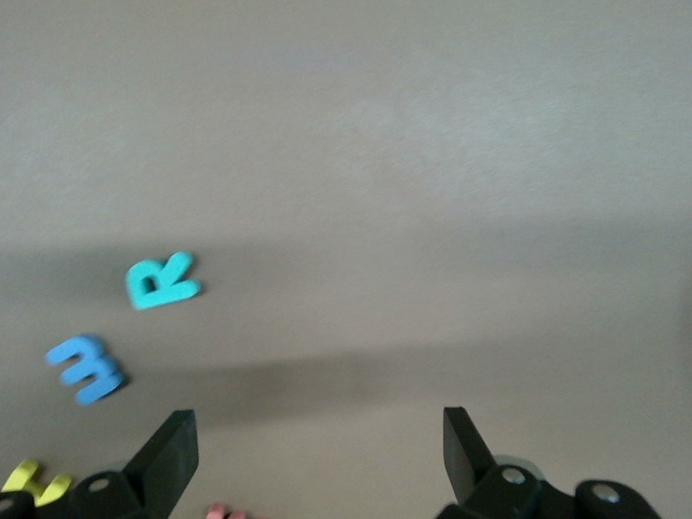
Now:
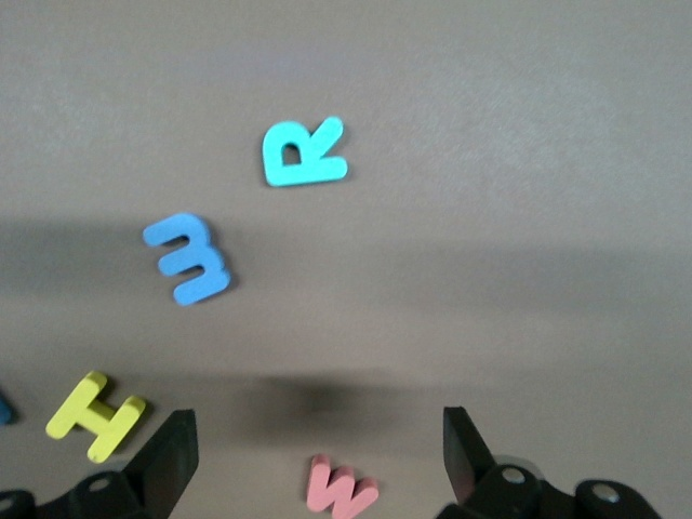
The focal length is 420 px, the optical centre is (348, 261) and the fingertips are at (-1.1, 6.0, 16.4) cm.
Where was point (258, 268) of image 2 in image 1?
[145, 367]
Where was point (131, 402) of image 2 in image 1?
[57, 480]
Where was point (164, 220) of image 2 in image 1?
[61, 344]
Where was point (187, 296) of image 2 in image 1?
[86, 398]
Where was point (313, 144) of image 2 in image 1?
[165, 274]
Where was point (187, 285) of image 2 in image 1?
[85, 390]
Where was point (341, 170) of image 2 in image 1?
[189, 291]
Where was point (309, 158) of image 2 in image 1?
[163, 285]
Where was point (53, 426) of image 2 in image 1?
out of view
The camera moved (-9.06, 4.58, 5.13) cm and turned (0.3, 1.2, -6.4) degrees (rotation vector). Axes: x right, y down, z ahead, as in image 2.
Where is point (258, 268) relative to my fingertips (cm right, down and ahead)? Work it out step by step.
In image 1: (145, 367)
Lens distortion: small
Corrected for the turn = (145, 367) rotated by (-0.3, -1.2, 6.4) degrees = (123, 346)
Parallax in x = 123 - 258 = -135 px
Pixels from centre = 123 - 348 = -225 px
Depth = (focal length · move right - pixels from centre · move ahead) / parallax = (420 · (-9.06) - (-225) · 5.13) / (-135) = (-3805.2 - (-1154.25)) / (-135) = -2650.95 / (-135) = 19.6 cm
Right of the camera = (x - centre x) · depth / focal length = (258 - 348) · 19.6 / 420 = -4.2 cm
Down from the camera = (y - centre y) · depth / focal length = (268 - 261) · 19.6 / 420 = 0.3 cm
Offset = (right, down, depth) - fingertips = (-4.2, 0.3, 19.6) - (-1.1, 6.0, 16.4) = (-3.1, -5.7, 3.2) cm
Would the fingertips close on that exact spot? no
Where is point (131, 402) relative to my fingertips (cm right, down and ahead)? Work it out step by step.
In image 1: (57, 480)
Lens distortion: small
Corrected for the turn = (57, 480) rotated by (-0.3, -1.2, 6.4) degrees = (20, 451)
Parallax in x = 20 - 131 = -111 px
Pixels from centre = 20 - 348 = -328 px
Depth = (focal length · move right - pixels from centre · move ahead) / parallax = (420 · (-9.06) - (-328) · 5.13) / (-111) = (-3805.2 - (-1682.64)) / (-111) = -2122.56 / (-111) = 19.1 cm
Right of the camera ≈ -9.9 cm
Down from the camera ≈ 6.6 cm
Offset = (right, down, depth) - fingertips = (-9.9, 6.6, 19.1) - (-1.1, 6.0, 16.4) = (-8.8, 0.6, 2.7) cm
Would the fingertips close on that exact spot? no
